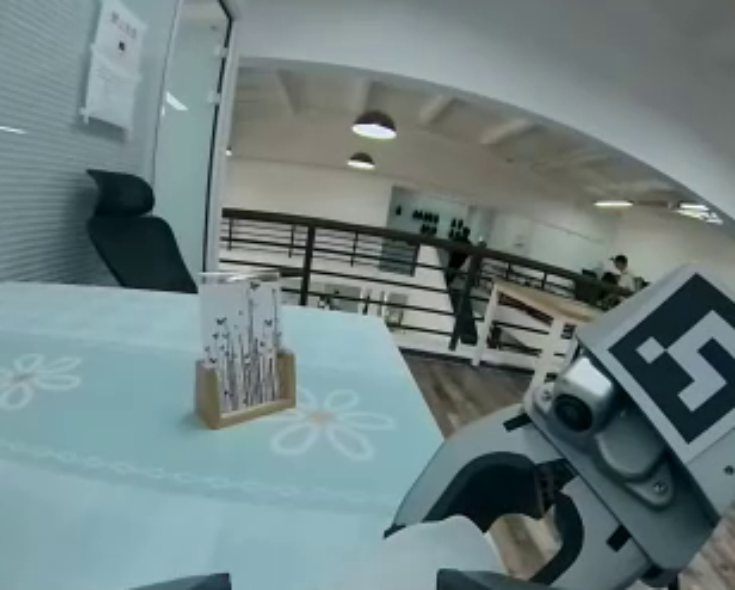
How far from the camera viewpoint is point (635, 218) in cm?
463.7

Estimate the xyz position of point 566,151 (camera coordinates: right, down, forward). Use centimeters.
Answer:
(242.7, -185.6, 426.7)

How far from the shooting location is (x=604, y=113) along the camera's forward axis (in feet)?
9.35

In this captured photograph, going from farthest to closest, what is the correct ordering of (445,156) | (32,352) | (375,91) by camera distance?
(445,156)
(375,91)
(32,352)

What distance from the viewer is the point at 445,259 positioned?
3456 millimetres

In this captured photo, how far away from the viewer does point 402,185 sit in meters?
4.17

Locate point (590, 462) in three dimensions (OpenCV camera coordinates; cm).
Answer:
(9.6, 6.5, 12.8)

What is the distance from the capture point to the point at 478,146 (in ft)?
13.73

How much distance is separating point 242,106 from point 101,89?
2960mm

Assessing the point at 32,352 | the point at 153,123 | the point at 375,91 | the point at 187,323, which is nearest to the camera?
the point at 32,352

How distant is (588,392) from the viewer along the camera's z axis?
0.423 feet

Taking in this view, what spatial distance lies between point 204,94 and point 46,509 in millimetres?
2612

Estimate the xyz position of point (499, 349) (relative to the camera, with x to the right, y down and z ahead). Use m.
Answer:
(1.267, 0.486, 3.337)

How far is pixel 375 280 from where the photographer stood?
131.23 inches

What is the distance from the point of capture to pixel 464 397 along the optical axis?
2.40 metres

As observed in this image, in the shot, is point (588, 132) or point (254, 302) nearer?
point (254, 302)

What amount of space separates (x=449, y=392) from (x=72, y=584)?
248.4 cm

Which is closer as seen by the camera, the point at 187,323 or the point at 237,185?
the point at 187,323

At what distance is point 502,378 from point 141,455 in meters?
3.05

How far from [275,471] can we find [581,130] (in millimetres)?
3579

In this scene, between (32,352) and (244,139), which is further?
(244,139)

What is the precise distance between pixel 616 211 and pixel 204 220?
5093 mm

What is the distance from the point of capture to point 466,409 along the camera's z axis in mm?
2210
